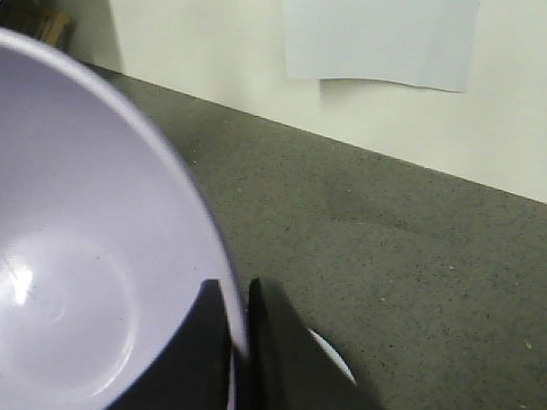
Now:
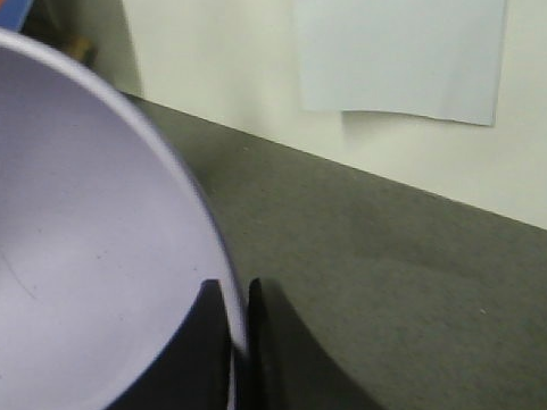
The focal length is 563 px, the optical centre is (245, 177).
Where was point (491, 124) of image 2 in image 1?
[464, 90]
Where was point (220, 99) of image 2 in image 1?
[200, 73]
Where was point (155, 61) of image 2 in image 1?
[136, 36]
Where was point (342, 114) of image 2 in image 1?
[321, 83]
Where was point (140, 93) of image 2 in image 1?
[120, 69]
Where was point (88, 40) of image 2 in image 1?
[67, 14]
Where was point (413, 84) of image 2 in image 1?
[387, 54]
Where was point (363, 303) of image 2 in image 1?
[339, 263]
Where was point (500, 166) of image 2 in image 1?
[469, 132]
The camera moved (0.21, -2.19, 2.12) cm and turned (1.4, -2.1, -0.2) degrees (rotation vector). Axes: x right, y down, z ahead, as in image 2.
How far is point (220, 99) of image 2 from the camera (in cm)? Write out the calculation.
Same point in image 1: (200, 73)
Lens distortion: small
With the camera's turn undone = (200, 73) rotated by (-1.4, 2.1, 0.2) degrees = (221, 87)
Parallax in y = 87 - 99 = -12 px
Pixels from centre = 87 - 177 = -90 px
Depth = (focal length * move down - pixels from centre * move ahead) / parallax = (563 * (-2.19) - (-90) * 2.12) / (-12) = (-1232.97 - (-190.8)) / (-12) = -1042.17 / (-12) = 86.8 cm
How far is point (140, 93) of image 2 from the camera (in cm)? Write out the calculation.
Same point in image 1: (120, 69)
Lens distortion: small
With the camera's turn undone = (120, 69) rotated by (-1.4, 2.1, 0.2) degrees = (142, 84)
Parallax in y = 84 - 93 = -9 px, too small to triangulate
Depth by eye: about 101.3 cm
